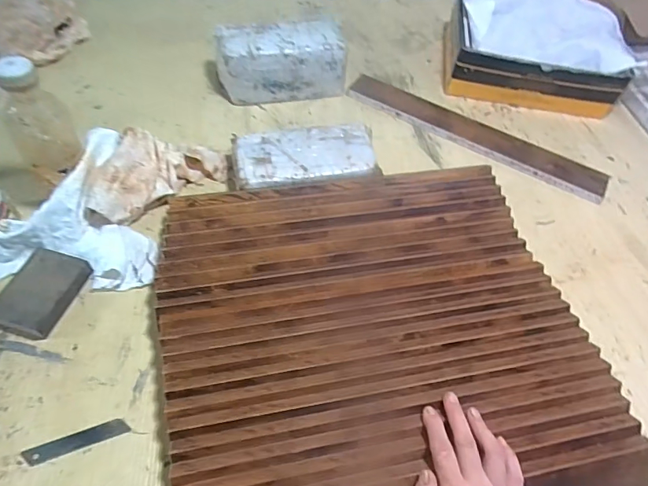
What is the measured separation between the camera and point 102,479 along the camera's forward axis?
438 millimetres

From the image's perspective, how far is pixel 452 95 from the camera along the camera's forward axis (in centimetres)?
85.2

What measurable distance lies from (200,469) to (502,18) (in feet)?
2.97

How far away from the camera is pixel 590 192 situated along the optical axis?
2.343 feet

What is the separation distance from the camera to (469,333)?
0.50 m

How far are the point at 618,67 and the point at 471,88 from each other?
0.25 meters

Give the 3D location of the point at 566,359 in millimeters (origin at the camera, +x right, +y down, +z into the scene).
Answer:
(268, 129, 487)

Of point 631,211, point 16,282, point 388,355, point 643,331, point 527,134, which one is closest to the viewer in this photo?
point 388,355

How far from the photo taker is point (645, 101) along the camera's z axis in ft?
2.81

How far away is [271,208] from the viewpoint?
0.59m

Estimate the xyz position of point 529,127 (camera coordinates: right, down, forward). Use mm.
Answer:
(381, -213, 817)

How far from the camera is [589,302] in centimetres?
60.3

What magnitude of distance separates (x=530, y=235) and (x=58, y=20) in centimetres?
95.3

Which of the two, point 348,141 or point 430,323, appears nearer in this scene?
point 430,323

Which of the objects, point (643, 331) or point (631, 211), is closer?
point (643, 331)

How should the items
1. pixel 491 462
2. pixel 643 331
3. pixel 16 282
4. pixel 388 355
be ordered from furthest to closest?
pixel 643 331, pixel 16 282, pixel 388 355, pixel 491 462

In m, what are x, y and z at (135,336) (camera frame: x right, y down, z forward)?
(-0.226, 0.112, 0.529)

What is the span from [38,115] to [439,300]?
0.51 metres

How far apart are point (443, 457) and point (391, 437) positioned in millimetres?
51

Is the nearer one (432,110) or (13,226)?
(13,226)

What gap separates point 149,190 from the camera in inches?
24.41

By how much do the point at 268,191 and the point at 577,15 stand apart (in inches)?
27.44

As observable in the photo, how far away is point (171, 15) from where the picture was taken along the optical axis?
3.163 ft
